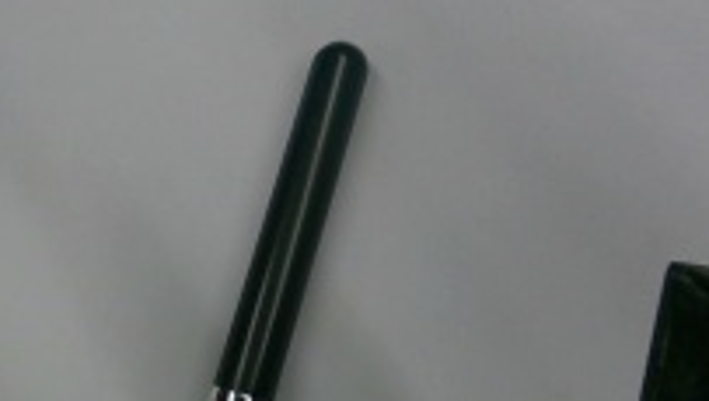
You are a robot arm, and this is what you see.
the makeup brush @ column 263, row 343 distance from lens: 139 millimeters
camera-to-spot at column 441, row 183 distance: 160 millimeters
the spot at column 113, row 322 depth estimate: 148 millimeters
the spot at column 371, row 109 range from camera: 164 millimeters
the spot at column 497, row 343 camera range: 153 millimeters
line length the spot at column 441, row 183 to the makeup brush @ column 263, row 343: 50 millimeters
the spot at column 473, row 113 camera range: 165 millimeters
